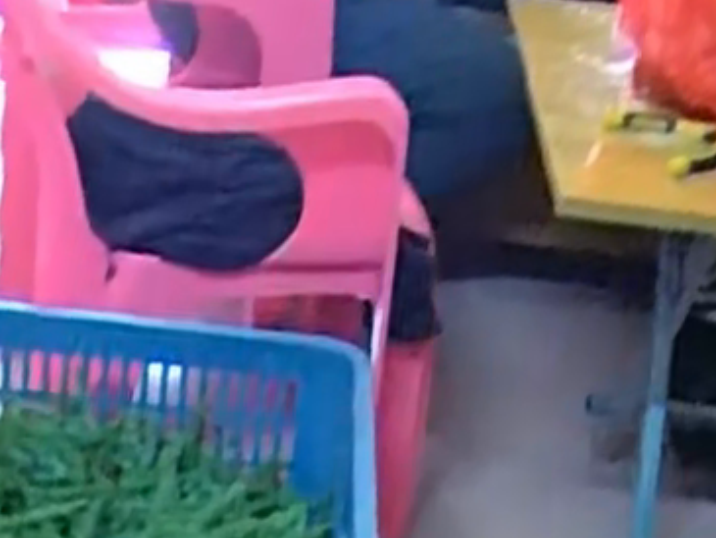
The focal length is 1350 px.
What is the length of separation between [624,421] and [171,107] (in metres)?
0.663

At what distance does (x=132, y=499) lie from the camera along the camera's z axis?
3.415 ft

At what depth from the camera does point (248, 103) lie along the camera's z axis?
1.028 m

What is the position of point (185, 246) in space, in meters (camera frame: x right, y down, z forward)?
(-0.164, -0.021, 1.284)

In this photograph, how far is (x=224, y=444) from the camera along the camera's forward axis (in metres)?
1.125

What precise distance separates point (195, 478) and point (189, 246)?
27.0 centimetres

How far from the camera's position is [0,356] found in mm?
1090

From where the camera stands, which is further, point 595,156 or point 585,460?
point 585,460

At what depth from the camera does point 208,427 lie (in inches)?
43.44

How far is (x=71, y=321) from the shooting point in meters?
1.064

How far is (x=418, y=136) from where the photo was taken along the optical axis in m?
1.553

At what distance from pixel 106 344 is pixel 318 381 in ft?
0.561

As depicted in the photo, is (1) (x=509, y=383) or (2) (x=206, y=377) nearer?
(2) (x=206, y=377)

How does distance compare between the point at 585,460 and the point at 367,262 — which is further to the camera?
the point at 585,460

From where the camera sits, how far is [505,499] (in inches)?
57.49

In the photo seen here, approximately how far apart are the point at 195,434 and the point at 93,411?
3.39 inches

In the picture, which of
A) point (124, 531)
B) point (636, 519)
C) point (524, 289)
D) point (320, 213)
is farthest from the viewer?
point (524, 289)

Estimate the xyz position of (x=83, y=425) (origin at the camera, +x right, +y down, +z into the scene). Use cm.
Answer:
(-22.3, 12.7, 109.7)

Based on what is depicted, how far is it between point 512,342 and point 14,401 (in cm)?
70.5

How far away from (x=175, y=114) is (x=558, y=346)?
0.698 metres

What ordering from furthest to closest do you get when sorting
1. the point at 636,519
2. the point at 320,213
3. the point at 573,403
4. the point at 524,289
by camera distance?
the point at 524,289 > the point at 573,403 > the point at 636,519 > the point at 320,213

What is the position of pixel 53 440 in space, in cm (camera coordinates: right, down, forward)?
(-24.7, 13.9, 109.7)

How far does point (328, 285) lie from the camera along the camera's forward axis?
3.917 ft
